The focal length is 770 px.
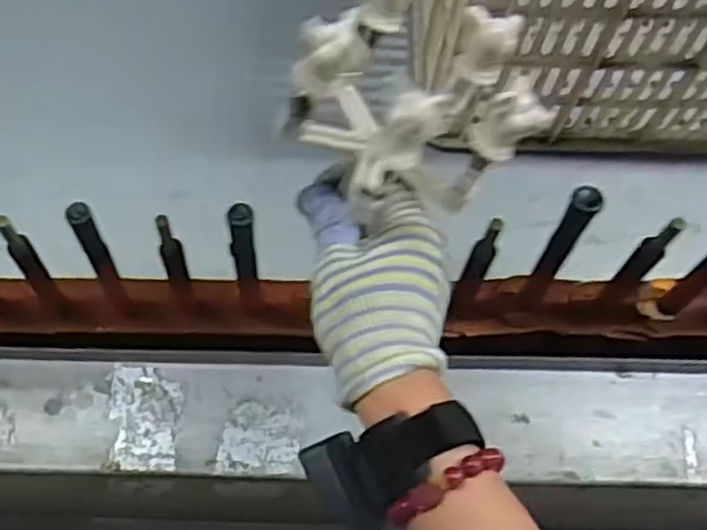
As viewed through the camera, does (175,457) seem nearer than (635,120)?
Yes

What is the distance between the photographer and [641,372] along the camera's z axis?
623 mm

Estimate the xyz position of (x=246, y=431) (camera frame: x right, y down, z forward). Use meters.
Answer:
(-0.081, 0.125, 0.567)

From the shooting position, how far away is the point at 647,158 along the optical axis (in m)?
0.739

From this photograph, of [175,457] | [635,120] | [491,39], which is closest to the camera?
[491,39]

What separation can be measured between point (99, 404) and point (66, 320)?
0.068m

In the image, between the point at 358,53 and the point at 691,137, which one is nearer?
the point at 358,53

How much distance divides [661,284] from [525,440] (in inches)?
6.28

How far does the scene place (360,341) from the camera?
0.399m

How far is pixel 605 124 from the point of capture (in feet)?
2.222

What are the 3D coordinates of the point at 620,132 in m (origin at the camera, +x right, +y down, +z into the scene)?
(0.214, -0.105, 0.689)

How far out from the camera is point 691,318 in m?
0.624

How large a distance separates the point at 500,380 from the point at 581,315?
0.077m

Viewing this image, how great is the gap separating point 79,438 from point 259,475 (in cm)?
13.8

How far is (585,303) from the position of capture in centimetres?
61.3

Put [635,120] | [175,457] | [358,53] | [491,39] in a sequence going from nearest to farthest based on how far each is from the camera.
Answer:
[358,53], [491,39], [175,457], [635,120]

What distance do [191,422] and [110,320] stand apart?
98 millimetres

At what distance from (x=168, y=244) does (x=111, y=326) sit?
0.108 m

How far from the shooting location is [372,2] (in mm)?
425

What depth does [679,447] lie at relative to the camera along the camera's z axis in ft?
1.944

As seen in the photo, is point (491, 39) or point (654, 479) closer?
point (491, 39)

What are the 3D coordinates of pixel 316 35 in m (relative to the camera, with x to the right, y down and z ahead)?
(-0.019, -0.102, 0.364)

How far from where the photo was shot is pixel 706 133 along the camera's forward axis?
0.687 m
